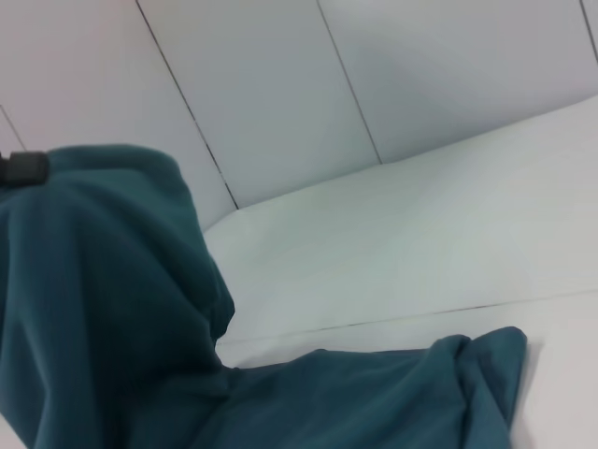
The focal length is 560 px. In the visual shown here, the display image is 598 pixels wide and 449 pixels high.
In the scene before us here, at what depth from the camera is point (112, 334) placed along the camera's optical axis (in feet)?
1.307

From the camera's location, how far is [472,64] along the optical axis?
0.946m

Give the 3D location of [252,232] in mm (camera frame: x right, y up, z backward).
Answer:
(-95, -10, -1039)

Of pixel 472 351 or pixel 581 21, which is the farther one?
pixel 581 21

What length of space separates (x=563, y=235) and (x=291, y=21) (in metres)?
0.760

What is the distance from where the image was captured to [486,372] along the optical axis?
0.344 metres

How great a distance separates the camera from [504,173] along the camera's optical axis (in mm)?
724

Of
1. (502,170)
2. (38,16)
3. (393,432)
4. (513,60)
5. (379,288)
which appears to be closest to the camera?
(393,432)

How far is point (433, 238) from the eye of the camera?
61.6 centimetres

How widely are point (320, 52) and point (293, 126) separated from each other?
164 mm

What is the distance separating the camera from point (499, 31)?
906 millimetres

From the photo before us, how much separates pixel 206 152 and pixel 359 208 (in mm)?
556

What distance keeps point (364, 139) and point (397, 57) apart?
6.64 inches

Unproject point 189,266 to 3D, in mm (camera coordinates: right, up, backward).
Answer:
(-87, -29, -426)

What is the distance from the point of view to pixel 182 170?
124.0cm

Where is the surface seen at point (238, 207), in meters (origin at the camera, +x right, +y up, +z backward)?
(-0.157, 0.047, -1.350)

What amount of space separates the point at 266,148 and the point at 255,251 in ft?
1.294

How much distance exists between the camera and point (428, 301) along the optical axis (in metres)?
0.487

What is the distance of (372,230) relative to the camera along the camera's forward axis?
2.417 ft

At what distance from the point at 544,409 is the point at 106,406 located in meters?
0.279

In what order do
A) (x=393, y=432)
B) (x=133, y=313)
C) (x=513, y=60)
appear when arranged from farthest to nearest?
(x=513, y=60), (x=133, y=313), (x=393, y=432)

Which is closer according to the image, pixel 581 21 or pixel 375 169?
pixel 581 21

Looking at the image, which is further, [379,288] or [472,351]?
[379,288]
